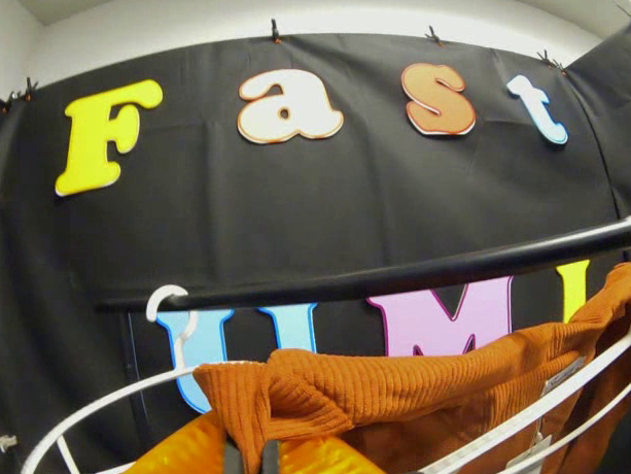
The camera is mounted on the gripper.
Which is farther from the spot the photo was taken from, the orange sweater at (416, 385) or pixel (434, 244)?
A. pixel (434, 244) B. the orange sweater at (416, 385)
Answer:
A
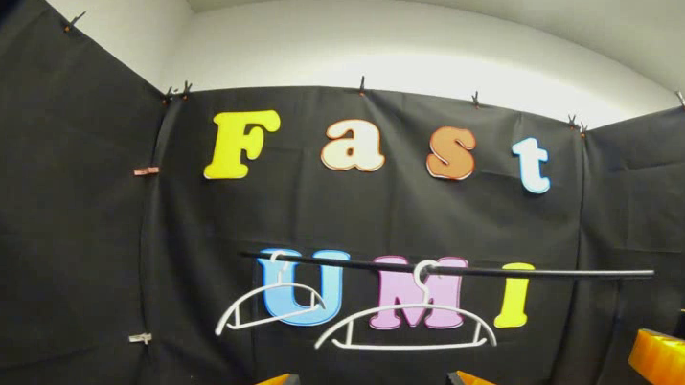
Which is farther from the spot the photo was taken from, pixel (443, 10) or the slim black metal rail at (528, 274)?
A. the slim black metal rail at (528, 274) B. pixel (443, 10)
Answer:
B
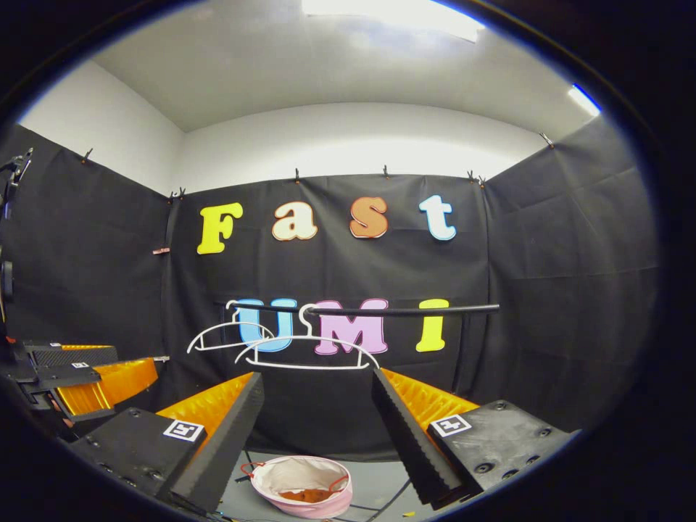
Which is farther from the spot the photo was taken from, pixel (344, 167) or pixel (438, 217)?
A. pixel (438, 217) B. pixel (344, 167)
Answer:
B
